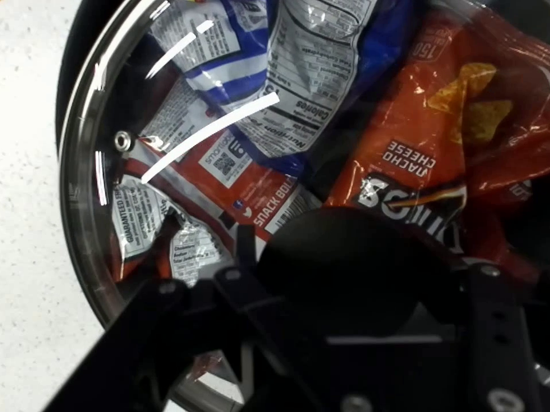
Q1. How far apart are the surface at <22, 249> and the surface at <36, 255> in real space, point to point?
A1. 12 millimetres

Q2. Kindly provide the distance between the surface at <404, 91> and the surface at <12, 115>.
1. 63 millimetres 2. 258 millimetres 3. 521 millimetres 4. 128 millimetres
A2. 2. 258 millimetres

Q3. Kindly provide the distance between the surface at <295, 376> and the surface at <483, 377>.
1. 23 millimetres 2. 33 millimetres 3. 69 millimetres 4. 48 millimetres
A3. 2. 33 millimetres

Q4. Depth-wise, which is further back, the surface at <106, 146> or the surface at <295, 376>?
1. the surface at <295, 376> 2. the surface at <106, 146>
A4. 2. the surface at <106, 146>

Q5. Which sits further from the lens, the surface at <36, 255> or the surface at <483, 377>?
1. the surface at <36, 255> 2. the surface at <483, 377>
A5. 1. the surface at <36, 255>

